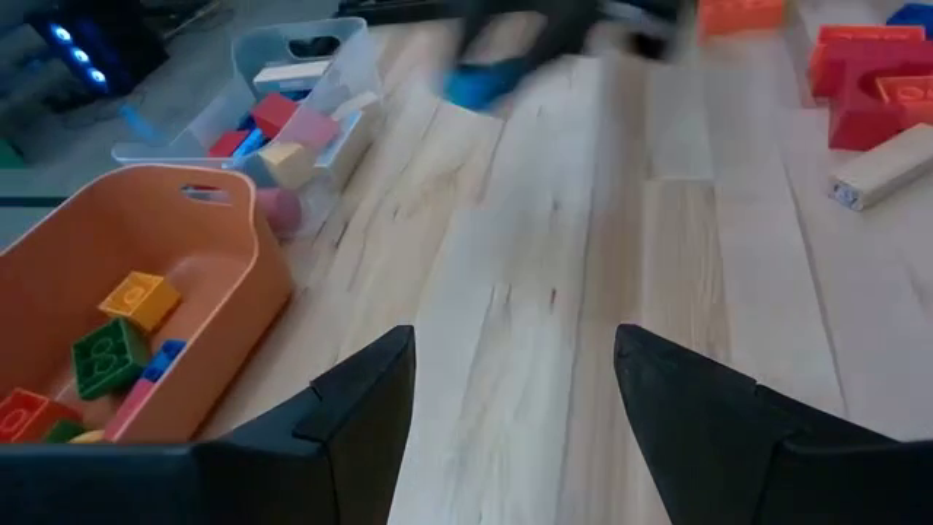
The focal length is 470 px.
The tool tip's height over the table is 133mm.
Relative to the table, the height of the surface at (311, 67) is 50mm.
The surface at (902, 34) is 28mm above the table.
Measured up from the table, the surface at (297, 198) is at 25mm.
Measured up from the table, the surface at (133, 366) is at 25mm.
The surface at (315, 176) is 28mm above the table.
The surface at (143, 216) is 48mm above the table.
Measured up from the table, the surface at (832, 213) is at 0mm.
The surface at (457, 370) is 0mm above the table.
